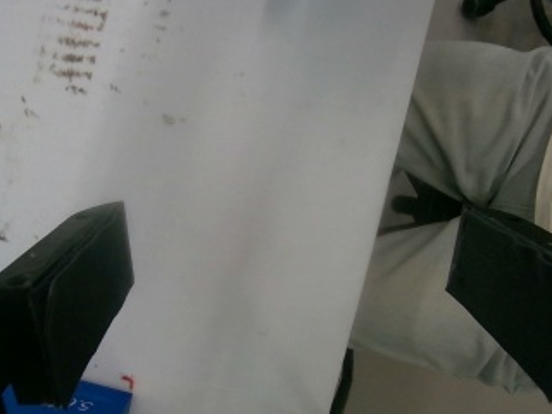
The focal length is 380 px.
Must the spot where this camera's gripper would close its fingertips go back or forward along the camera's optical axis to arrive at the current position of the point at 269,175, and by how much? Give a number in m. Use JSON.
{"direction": "forward", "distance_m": 0.152}

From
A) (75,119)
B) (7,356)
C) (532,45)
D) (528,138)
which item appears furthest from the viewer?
(532,45)

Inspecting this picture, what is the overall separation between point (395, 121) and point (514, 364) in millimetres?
310

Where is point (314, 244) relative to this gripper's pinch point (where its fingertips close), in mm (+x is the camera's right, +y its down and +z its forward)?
(24, 19, 155)

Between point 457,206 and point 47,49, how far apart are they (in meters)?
0.48

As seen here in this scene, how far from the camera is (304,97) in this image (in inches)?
10.52

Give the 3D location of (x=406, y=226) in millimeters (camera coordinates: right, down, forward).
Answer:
(171, 26, 503)

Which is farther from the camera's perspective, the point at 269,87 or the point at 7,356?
the point at 269,87

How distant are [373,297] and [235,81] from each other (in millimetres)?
270

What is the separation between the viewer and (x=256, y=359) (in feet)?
0.87

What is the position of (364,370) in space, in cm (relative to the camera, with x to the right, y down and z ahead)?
(21.7, 40.0, 92.9)

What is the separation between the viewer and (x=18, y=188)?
251mm

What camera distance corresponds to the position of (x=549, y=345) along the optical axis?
71mm

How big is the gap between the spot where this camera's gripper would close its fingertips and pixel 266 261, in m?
0.16

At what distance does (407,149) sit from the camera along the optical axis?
17.51 inches

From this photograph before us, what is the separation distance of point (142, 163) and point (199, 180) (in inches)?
1.64

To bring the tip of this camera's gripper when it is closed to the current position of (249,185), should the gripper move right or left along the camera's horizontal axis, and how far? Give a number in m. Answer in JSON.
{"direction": "left", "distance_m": 0.022}

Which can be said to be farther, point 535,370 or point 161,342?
point 161,342

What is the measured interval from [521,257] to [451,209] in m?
0.47

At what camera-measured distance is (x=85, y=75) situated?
254 mm

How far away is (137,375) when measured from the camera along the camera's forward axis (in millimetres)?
260

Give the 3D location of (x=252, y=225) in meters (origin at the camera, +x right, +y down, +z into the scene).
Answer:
(-0.017, 0.013, 0.265)

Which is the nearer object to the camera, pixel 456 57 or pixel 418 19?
pixel 418 19

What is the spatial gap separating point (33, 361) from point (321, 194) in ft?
0.73

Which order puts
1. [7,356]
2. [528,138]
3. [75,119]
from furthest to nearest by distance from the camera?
[528,138]
[75,119]
[7,356]

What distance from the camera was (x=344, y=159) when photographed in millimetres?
270

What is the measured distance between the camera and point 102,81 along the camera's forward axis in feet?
0.84
